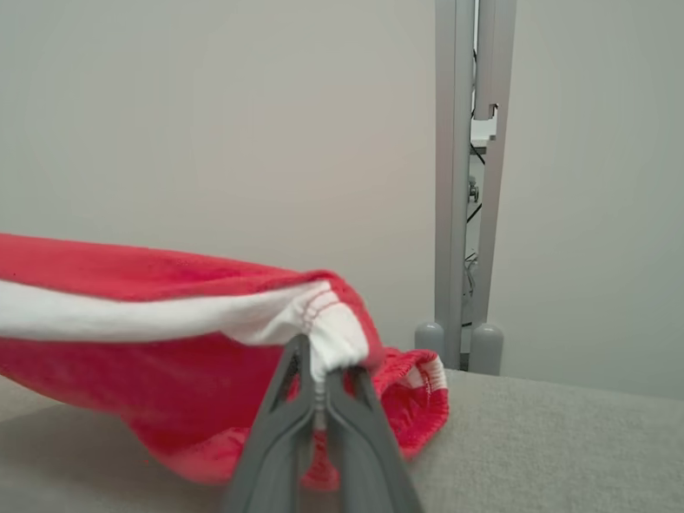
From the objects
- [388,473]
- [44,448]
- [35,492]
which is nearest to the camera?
[388,473]

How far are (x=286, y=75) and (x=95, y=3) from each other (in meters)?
0.289

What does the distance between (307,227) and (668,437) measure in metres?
0.445

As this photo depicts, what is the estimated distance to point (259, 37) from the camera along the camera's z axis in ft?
1.698

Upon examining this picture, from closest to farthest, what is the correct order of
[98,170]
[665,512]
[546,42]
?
[665,512]
[546,42]
[98,170]

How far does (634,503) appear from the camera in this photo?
19.2 centimetres

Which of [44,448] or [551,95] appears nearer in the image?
[44,448]

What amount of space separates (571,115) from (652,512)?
374 millimetres

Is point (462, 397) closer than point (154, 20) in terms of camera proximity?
Yes

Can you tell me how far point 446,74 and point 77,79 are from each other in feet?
1.718

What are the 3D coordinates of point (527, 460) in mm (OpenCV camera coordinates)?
(98, 108, 221)

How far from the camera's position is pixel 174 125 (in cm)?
60.2

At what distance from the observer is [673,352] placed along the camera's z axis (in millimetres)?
494

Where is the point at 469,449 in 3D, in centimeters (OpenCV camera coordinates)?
(7.1, 10.7, 23.1)

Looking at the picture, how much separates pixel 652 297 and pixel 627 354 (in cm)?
7.9

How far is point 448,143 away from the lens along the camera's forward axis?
49.3 centimetres

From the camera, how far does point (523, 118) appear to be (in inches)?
18.30

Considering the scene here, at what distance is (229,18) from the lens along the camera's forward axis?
52.1cm

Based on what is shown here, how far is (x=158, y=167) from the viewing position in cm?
63.9

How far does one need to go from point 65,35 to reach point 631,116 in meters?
0.706

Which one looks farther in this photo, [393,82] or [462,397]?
[393,82]

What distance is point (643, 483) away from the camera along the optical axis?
0.666ft

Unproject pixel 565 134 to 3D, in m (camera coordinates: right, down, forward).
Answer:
(0.223, -0.121, 0.457)
